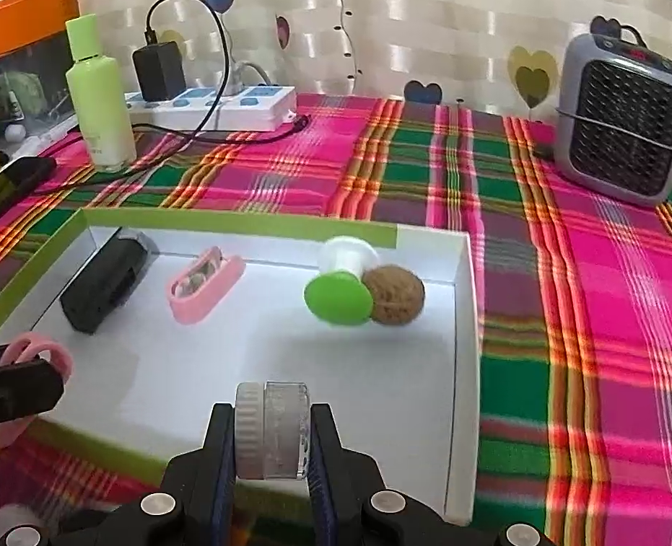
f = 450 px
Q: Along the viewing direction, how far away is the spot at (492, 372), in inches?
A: It's 7.9 inches away.
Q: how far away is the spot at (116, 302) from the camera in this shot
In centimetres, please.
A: I'd say 23.5 centimetres.
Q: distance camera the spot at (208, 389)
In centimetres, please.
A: Around 19.3 centimetres.
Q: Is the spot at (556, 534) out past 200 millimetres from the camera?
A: no
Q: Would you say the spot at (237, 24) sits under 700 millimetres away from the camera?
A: yes
